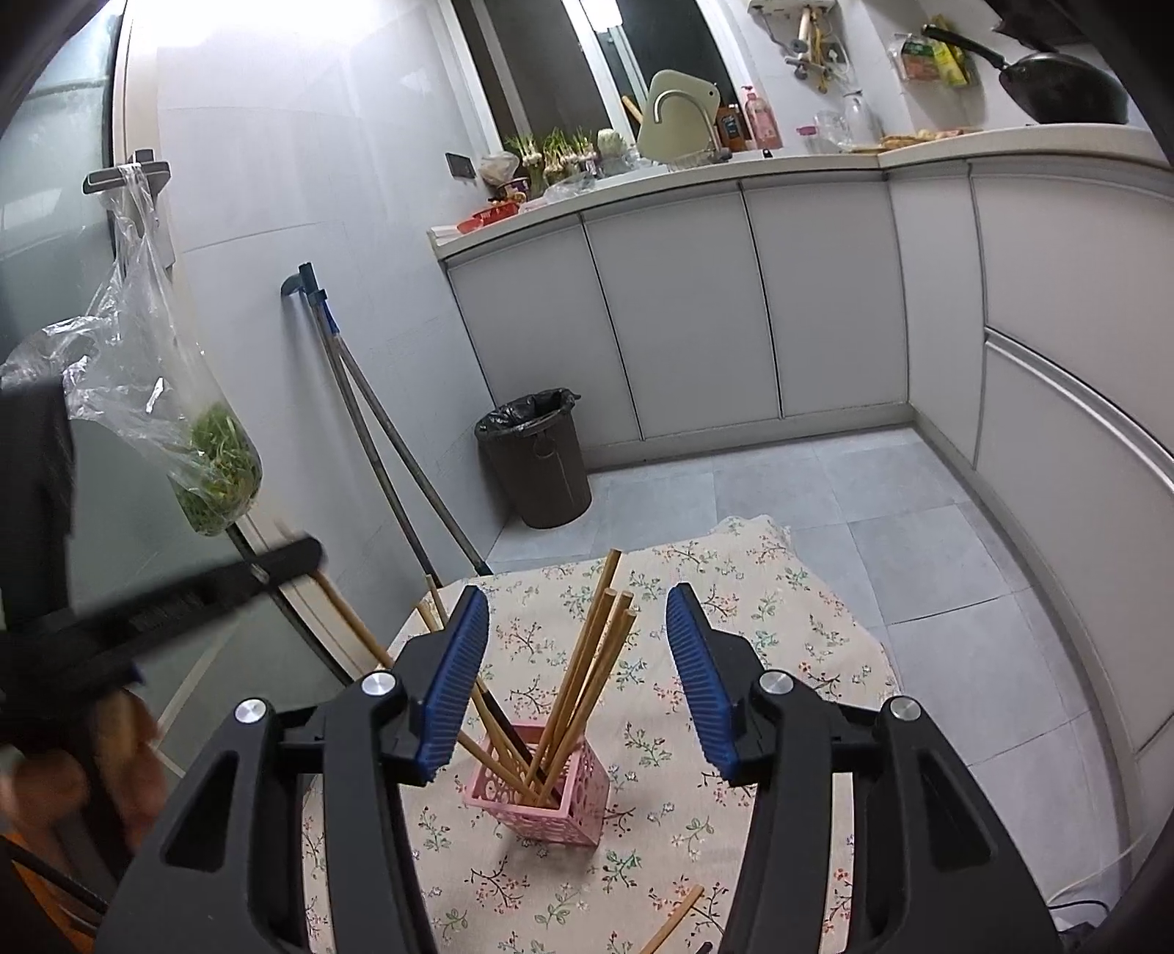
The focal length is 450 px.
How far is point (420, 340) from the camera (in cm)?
99.7
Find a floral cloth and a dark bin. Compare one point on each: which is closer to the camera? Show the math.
Floral cloth: pixel (800, 661), depth ≈ 36.2 cm
Dark bin: pixel (540, 459), depth ≈ 109.6 cm
Comparison: 36.2 < 109.6
Closer to the camera: floral cloth
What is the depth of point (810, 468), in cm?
107.8
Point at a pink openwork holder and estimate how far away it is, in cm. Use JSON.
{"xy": [544, 797], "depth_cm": 28.4}
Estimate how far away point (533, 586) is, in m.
0.575
